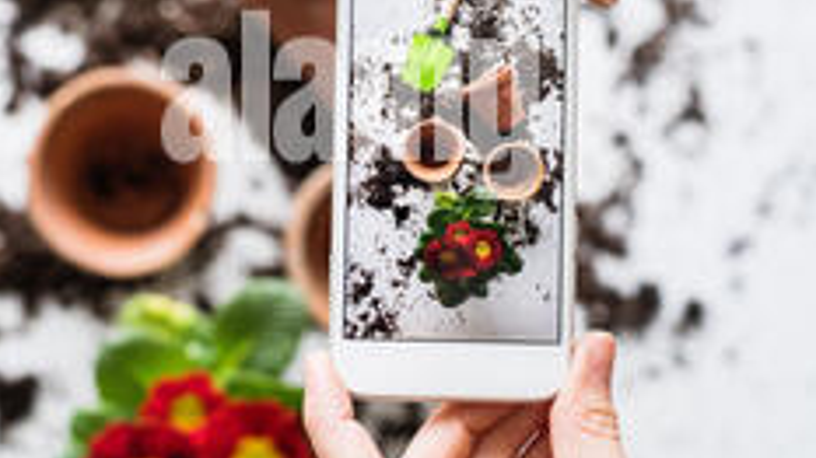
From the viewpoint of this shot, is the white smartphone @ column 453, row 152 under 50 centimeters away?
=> no
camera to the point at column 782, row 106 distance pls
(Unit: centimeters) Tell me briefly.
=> Approximately 82.8 centimeters.
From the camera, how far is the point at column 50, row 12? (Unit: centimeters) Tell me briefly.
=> Approximately 81.9 centimeters.
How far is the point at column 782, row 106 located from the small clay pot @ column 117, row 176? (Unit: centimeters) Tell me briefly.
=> ~25.0 centimeters
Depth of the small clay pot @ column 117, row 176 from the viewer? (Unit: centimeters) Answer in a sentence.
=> I'd say 80.8 centimeters.
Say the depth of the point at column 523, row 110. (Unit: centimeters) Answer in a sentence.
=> It's roughly 69.7 centimeters from the lens.
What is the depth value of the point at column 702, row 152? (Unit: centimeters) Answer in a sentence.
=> It's roughly 82.4 centimeters from the lens.
